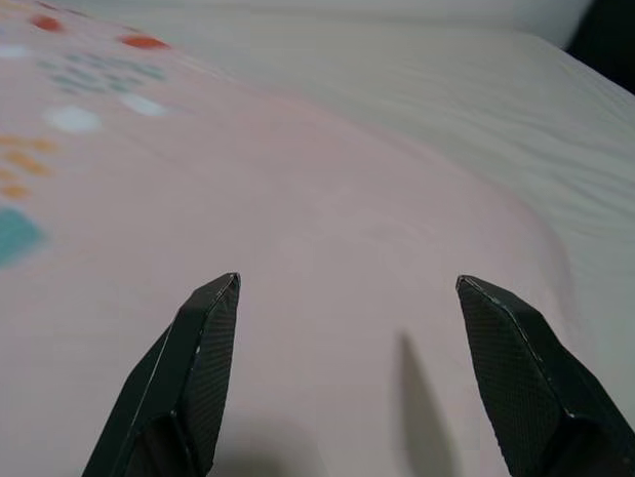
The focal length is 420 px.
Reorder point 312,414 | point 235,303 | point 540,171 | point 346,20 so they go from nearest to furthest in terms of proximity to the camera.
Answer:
point 235,303, point 312,414, point 540,171, point 346,20

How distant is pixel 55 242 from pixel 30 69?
13.7 cm

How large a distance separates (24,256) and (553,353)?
16.4 centimetres

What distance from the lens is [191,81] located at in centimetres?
25.8

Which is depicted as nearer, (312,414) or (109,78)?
(312,414)

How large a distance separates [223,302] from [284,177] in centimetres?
12.3

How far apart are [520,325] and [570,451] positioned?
2.2 cm

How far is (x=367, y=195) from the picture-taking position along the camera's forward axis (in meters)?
0.217

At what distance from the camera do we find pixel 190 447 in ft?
0.232

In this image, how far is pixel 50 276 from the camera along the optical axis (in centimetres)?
14.4

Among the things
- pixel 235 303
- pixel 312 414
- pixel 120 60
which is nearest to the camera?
pixel 235 303

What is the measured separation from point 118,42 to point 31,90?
8.8cm

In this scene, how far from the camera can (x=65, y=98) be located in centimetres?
21.5

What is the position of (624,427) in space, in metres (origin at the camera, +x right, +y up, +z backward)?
(0.047, -0.029, -0.065)

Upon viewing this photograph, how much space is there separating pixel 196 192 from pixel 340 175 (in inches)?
3.02

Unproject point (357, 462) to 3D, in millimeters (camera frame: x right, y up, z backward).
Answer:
(12, -68, -127)

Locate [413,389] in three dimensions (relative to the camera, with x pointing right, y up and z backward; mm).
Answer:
(34, -53, -148)

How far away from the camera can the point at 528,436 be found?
0.075 metres

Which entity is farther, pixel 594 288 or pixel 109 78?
pixel 594 288

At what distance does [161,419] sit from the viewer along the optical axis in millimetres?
66

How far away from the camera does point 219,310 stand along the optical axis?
9.1 centimetres

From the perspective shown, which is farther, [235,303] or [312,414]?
[312,414]

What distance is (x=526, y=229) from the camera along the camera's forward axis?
0.802 ft
